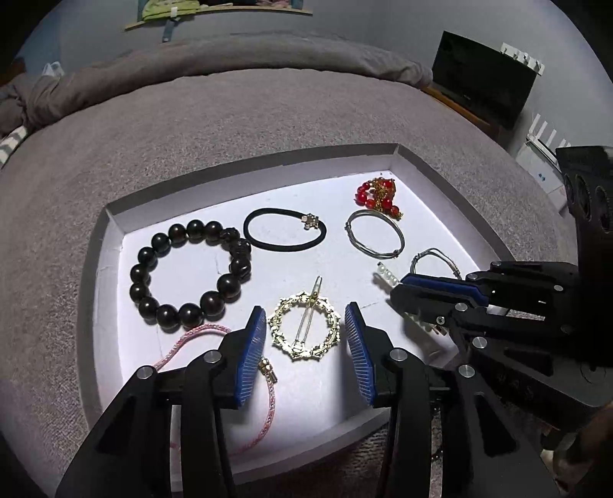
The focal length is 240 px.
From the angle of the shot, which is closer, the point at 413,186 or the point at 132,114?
the point at 413,186

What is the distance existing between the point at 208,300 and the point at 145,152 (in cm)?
24.0

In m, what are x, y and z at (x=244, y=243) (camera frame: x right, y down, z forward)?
(-0.040, -0.006, 0.149)

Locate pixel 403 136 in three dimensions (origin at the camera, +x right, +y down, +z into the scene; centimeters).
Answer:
(15.9, -19.2, 32.9)

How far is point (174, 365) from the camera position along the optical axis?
106 millimetres

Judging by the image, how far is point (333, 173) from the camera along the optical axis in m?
0.22

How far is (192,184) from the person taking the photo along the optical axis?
163mm

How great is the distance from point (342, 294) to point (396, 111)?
17.95 inches

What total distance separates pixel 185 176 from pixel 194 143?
12.4 cm

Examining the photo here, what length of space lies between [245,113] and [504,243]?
36.4cm

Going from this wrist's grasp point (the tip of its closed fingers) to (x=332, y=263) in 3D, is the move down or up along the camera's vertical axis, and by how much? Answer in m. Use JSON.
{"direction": "up", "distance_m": 0.028}

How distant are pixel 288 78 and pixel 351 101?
0.20m

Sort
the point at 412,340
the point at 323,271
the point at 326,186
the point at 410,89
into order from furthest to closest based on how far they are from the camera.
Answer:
1. the point at 410,89
2. the point at 326,186
3. the point at 323,271
4. the point at 412,340

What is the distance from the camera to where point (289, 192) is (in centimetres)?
20.1

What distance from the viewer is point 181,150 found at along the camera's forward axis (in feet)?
0.77

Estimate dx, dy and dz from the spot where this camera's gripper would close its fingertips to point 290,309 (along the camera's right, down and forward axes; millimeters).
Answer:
(-9, -1, 7)

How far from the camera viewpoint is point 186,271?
0.14m

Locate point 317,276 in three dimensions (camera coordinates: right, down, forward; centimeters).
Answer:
(0.7, 1.5, 15.4)

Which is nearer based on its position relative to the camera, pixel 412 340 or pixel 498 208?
pixel 412 340

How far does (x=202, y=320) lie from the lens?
0.12 meters

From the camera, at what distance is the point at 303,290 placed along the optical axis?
0.15m

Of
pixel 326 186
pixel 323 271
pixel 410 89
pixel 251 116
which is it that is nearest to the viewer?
pixel 323 271

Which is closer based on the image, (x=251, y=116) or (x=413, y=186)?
(x=413, y=186)

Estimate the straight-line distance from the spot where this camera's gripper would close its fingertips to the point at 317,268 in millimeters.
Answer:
37

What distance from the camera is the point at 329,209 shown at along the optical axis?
19.4 cm

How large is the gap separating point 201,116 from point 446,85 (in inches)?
62.67

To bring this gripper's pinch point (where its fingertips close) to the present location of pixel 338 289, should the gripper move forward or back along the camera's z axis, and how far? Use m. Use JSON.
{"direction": "forward", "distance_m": 0.019}
